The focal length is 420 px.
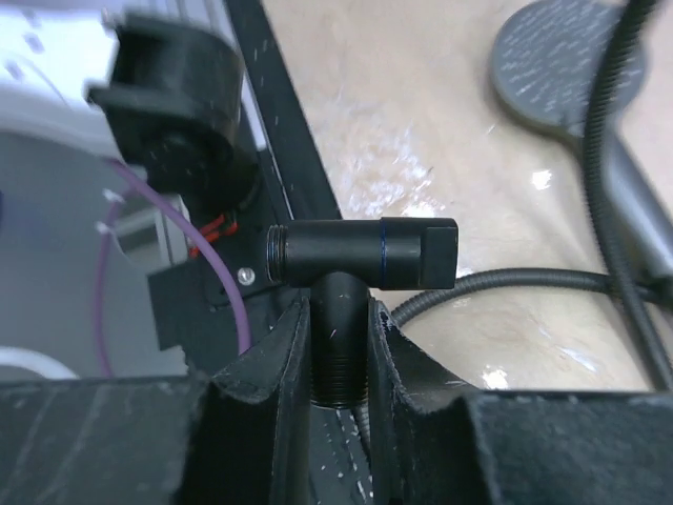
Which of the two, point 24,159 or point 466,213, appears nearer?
point 466,213

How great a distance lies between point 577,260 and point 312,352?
0.274 meters

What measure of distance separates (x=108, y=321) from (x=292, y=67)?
0.285 meters

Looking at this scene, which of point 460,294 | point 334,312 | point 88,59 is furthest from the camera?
point 460,294

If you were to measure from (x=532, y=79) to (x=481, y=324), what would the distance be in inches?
7.89

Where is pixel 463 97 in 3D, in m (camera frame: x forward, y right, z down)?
(0.363, 0.104, -0.143)

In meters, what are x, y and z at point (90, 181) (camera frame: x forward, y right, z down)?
(0.383, -0.237, -0.072)

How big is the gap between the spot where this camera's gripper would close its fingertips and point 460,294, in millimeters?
173

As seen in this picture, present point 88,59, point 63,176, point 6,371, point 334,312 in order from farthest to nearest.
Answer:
point 63,176, point 6,371, point 88,59, point 334,312

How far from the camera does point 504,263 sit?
309 millimetres

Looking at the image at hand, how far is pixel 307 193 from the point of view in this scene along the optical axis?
358mm

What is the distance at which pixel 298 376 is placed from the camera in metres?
0.081

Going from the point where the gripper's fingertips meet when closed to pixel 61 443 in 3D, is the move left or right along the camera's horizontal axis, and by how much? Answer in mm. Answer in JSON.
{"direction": "left", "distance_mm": 20}

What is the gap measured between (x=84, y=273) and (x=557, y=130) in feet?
1.334

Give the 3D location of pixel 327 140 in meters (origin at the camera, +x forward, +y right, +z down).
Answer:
(0.369, -0.015, -0.106)

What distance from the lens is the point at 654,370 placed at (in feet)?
0.852

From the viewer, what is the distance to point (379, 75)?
1.261 feet

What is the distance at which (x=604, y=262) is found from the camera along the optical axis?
26.9 centimetres

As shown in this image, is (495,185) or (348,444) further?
(495,185)

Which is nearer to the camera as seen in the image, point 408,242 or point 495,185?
point 408,242

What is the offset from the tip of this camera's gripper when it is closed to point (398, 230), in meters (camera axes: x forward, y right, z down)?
(-0.013, 0.019, -0.027)

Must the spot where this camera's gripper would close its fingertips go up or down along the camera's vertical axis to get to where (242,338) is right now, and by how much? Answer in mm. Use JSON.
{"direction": "down", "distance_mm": 33}

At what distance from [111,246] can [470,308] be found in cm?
30.2

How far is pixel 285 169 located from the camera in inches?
14.60

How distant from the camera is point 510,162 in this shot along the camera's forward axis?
335mm

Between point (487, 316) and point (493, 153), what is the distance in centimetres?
13.7

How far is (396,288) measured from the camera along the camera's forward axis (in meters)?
0.139
